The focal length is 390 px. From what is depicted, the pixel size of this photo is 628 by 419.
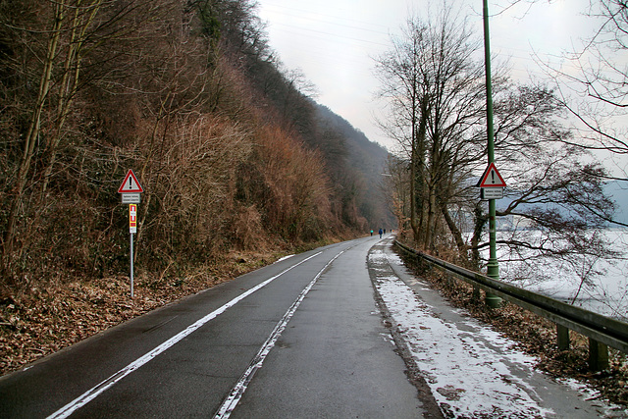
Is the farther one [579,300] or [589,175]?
[579,300]

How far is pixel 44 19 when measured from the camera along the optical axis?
955 cm

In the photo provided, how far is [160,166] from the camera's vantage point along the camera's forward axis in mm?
13016

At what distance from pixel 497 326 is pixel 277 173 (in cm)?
2518

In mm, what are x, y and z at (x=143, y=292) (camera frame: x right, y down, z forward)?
(-4625, 2266, 10477)

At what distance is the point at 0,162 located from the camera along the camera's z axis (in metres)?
8.05

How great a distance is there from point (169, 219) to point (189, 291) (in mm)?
3095

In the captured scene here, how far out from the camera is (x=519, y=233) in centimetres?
1827

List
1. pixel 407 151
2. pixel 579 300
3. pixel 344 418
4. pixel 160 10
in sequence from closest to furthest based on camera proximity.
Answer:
pixel 344 418 < pixel 160 10 < pixel 579 300 < pixel 407 151

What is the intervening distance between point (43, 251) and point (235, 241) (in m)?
15.4

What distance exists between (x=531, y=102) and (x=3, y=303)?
17.6 meters

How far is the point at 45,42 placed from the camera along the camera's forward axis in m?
9.55

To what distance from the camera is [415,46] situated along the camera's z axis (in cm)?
1822

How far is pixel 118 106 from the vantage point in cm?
1416

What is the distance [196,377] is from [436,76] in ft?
56.4

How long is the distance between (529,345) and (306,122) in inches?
2028

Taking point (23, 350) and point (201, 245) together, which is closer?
point (23, 350)

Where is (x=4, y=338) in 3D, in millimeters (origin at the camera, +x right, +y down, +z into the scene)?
(-4735, 1966, 5898)

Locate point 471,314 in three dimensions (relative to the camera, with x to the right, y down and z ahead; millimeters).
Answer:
(3468, 2312, 8492)

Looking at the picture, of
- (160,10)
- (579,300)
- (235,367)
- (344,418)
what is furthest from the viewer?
(579,300)

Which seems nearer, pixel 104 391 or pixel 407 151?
pixel 104 391

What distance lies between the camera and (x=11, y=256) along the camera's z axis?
7355mm

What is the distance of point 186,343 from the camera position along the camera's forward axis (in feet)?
19.8
